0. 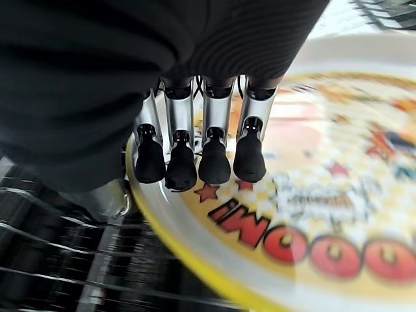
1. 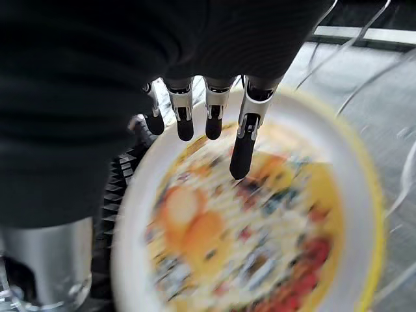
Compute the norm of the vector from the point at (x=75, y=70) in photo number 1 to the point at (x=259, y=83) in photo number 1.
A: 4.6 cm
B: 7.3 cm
B: 7.3 cm

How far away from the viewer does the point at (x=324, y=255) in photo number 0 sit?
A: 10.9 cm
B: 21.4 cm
A: 10.9 cm

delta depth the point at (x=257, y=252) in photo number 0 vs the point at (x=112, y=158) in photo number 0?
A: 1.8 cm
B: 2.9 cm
B: 2.9 cm

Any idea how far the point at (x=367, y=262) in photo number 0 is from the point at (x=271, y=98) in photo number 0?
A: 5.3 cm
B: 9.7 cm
B: 9.7 cm

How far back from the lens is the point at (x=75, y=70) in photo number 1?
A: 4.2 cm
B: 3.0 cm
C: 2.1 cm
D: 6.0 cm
A: 4.2 cm

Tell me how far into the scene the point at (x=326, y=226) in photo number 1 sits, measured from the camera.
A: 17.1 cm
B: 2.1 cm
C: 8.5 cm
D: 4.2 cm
A: 17.1 cm

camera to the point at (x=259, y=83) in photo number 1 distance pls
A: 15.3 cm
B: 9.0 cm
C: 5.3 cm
B: 9.0 cm

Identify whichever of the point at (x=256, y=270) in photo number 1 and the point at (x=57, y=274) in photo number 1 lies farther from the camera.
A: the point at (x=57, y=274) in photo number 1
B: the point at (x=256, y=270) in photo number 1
B: the point at (x=256, y=270) in photo number 1

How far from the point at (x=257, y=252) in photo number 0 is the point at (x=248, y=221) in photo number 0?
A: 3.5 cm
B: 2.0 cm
B: 2.0 cm

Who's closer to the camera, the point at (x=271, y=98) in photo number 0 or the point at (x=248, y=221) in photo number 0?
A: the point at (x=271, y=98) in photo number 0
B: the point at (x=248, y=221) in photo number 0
A: the point at (x=271, y=98) in photo number 0

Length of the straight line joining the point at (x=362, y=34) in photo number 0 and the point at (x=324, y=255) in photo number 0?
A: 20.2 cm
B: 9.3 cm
A: 20.2 cm

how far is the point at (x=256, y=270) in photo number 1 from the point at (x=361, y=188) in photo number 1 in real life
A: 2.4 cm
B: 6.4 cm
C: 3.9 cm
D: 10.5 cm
D: 10.5 cm

